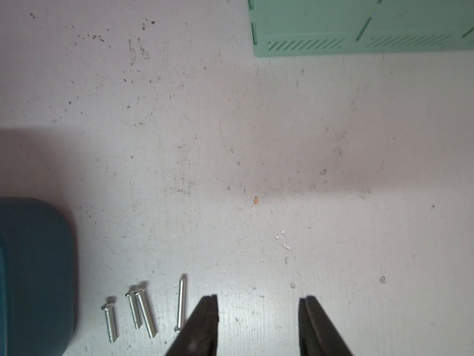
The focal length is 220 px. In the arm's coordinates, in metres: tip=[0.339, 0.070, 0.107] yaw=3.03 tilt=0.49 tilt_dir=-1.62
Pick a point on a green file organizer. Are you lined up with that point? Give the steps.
Green file organizer: pixel (315, 25)
Spot straight below the gripper: (267, 249)
Error right in the picture ≈ 0.033 m
Error up in the picture ≈ 0.160 m
Picture right, in the arm's axes = (cos(yaw), sin(yaw)) = (cos(3.03), sin(3.03)) = (-0.994, 0.111)
Picture up, in the arm's axes = (-sin(yaw), cos(yaw)) = (-0.111, -0.994)
Move = error right · picture right + error up · picture up = 0.033 · (-0.994, 0.111) + 0.160 · (-0.111, -0.994) = (-0.051, -0.155) m
Goal = tip + move = (0.339, 0.070) + (-0.051, -0.155) = (0.288, -0.085) m
Distance to move = √((-0.051)² + (-0.155)²) = 0.163 m
Lined up (within 0.02 m)? 0.163 ≥ 0.02, so no
